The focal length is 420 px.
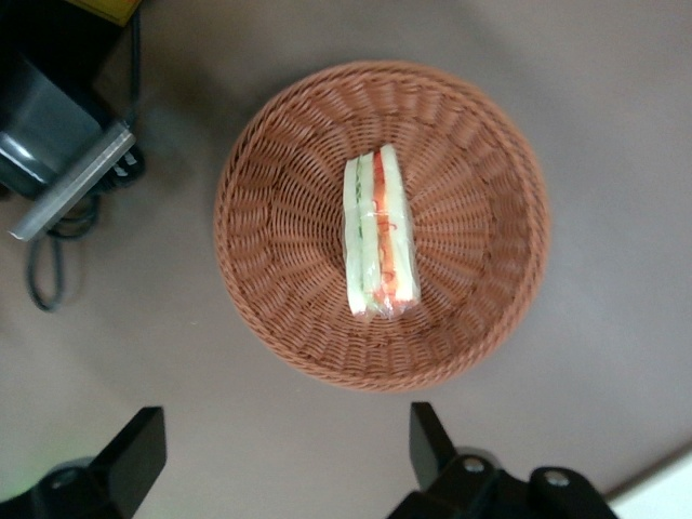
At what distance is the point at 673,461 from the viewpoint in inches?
17.32

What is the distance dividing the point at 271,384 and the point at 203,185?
232mm

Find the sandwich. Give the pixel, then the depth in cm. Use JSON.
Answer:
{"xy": [380, 233], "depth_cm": 32.1}

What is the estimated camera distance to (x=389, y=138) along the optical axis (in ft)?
1.265

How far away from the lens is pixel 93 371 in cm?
50.6

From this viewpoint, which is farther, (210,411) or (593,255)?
(210,411)

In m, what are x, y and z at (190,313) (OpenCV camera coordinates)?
(-0.177, 0.054, 0.470)

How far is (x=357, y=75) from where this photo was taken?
34.0cm

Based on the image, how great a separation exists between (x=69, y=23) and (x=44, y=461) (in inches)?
20.83

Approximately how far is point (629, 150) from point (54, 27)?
50.8 cm

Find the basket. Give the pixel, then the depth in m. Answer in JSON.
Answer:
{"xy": [270, 280], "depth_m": 0.425}

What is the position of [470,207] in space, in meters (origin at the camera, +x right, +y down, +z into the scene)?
(0.115, -0.054, 0.394)

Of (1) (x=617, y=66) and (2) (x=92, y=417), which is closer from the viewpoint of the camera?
(1) (x=617, y=66)

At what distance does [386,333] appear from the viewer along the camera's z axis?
0.433 meters

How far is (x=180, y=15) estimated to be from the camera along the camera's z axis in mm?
392

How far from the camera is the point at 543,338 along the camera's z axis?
42.6 cm

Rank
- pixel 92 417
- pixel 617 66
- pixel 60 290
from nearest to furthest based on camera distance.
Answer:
pixel 617 66 < pixel 60 290 < pixel 92 417

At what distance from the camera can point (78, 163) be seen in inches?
14.66

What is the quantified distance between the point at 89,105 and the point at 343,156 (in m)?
0.227
